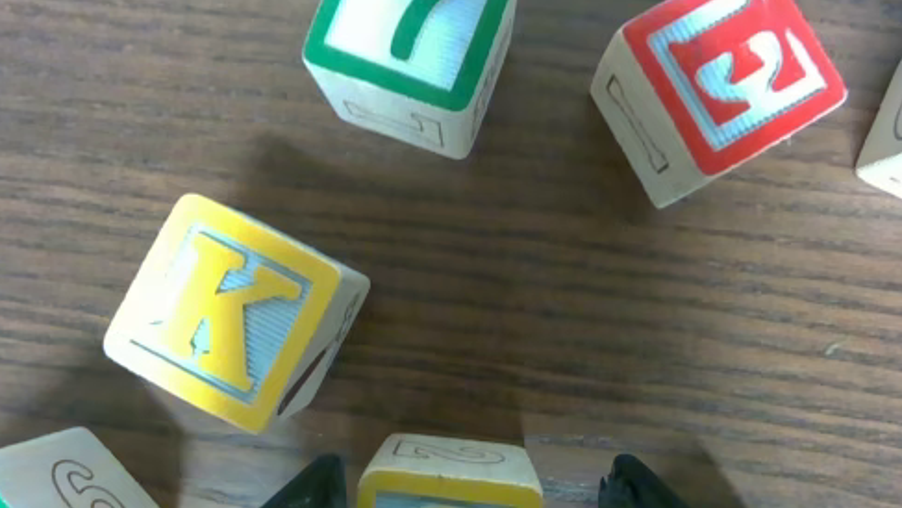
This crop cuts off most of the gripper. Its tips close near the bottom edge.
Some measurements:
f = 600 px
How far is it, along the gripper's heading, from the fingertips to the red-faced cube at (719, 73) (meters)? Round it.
0.03

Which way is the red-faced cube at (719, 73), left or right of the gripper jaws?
right

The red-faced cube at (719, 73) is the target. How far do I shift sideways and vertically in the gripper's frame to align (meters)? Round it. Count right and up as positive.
[0.04, 0.06]

